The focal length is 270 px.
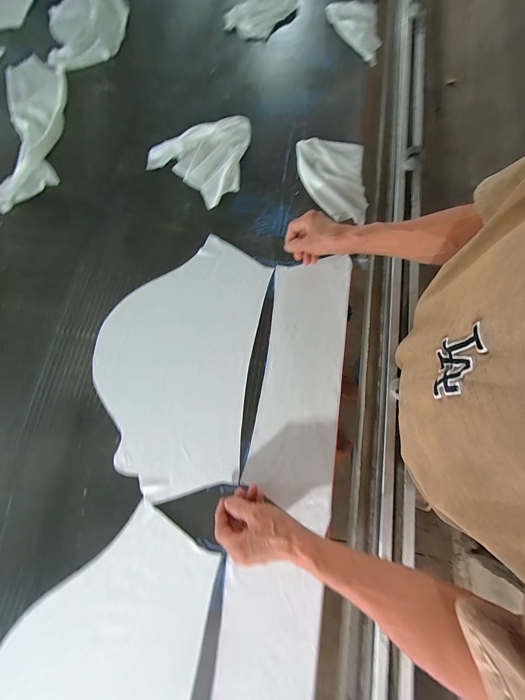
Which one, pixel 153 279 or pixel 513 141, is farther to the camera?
pixel 513 141

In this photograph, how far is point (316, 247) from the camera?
1.465 ft

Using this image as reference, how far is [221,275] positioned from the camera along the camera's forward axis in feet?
1.761

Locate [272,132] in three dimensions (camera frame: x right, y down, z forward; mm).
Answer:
(25, -553, 644)

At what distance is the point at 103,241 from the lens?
548 millimetres

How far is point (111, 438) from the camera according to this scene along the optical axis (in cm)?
47.1

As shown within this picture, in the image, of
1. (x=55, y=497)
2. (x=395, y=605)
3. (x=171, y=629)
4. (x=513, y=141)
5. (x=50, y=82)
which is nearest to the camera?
(x=395, y=605)

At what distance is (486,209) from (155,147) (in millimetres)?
624

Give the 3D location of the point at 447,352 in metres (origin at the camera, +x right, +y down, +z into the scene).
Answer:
(0.196, 0.002, 0.277)

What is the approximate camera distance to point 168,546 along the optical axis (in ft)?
1.436

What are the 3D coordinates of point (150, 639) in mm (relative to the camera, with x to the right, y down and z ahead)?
(-162, 419, 416)

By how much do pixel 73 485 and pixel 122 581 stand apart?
6.46 inches

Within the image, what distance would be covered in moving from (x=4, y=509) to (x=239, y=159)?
0.793 m

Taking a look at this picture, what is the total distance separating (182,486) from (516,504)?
420mm

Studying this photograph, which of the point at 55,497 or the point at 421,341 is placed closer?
the point at 421,341

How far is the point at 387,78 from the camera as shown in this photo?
71.4 cm

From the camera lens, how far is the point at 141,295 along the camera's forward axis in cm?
51.3

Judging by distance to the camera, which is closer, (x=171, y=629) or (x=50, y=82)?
(x=171, y=629)

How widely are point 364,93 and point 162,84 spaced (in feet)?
1.839

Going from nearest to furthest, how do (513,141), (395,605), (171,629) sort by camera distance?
(395,605) → (171,629) → (513,141)

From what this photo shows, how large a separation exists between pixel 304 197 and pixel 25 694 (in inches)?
36.34

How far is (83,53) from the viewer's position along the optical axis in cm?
62.7

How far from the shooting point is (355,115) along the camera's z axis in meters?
0.760
